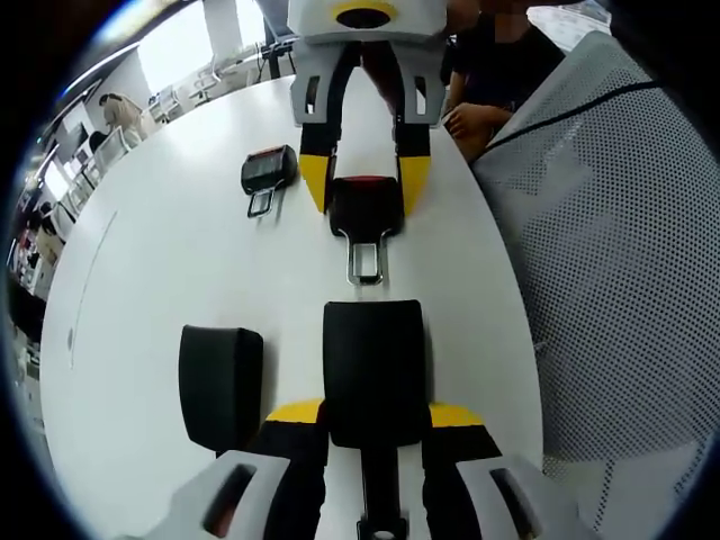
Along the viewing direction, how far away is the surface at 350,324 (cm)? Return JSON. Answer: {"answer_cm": 10.9}
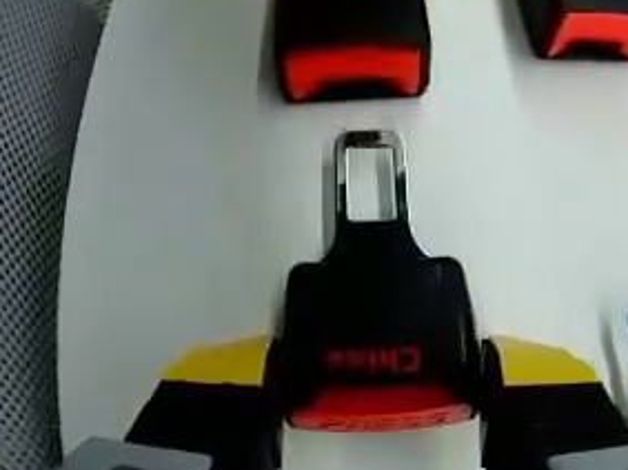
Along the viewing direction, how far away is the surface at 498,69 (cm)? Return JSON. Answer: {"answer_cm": 16.0}
